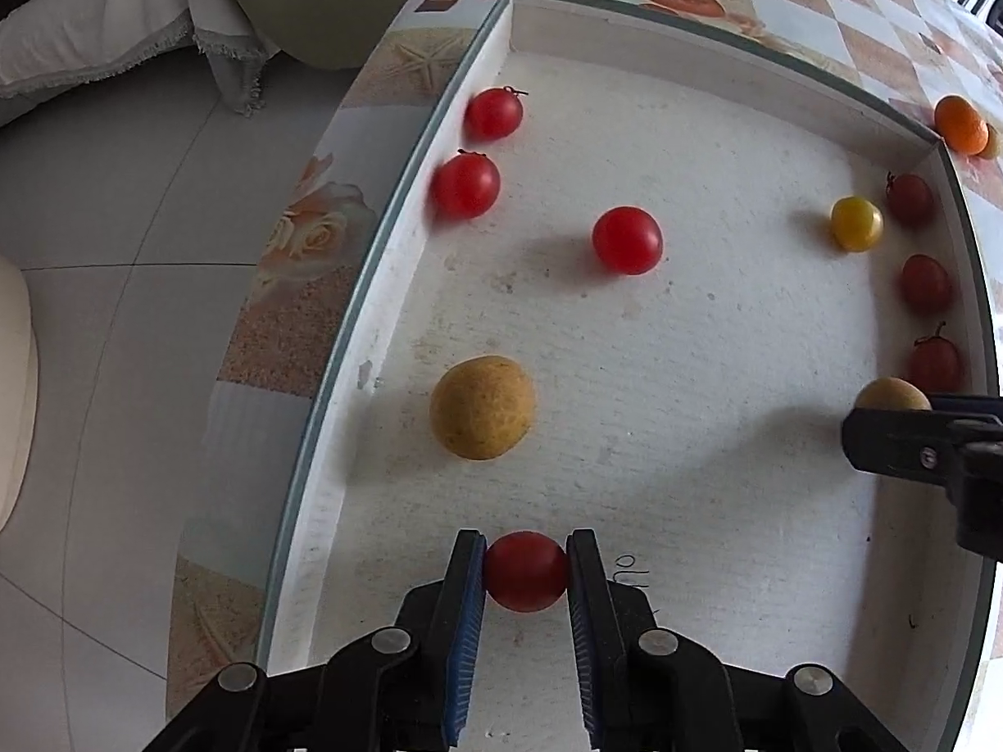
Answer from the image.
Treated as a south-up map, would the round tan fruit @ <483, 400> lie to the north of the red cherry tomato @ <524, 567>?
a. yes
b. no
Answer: b. no
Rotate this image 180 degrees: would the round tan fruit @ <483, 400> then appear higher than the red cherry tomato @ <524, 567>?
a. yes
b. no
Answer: b. no
